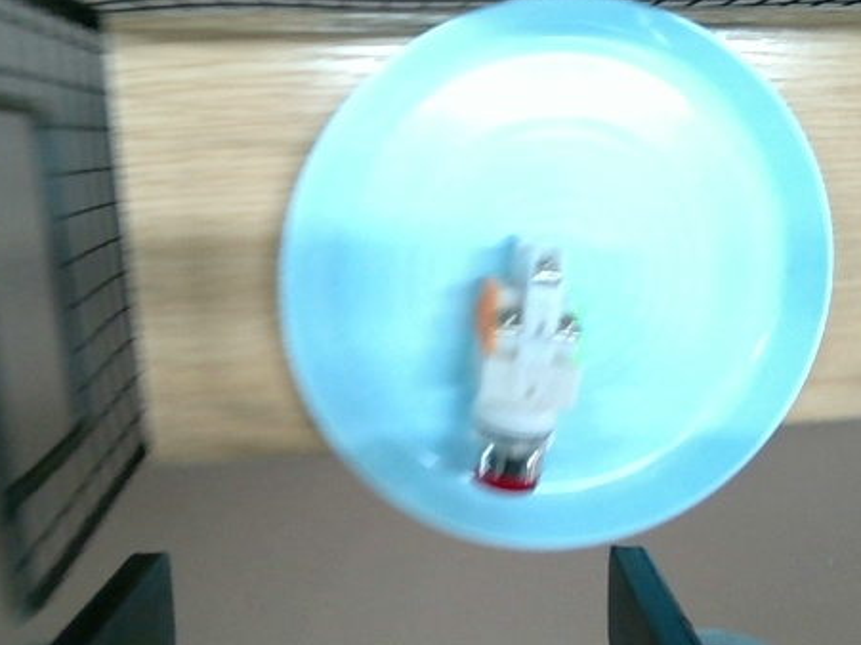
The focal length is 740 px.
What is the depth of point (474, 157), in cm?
24.1
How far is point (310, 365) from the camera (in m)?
0.239
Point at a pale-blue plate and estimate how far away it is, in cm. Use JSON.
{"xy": [590, 124], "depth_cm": 24.2}
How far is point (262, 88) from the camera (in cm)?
23.9
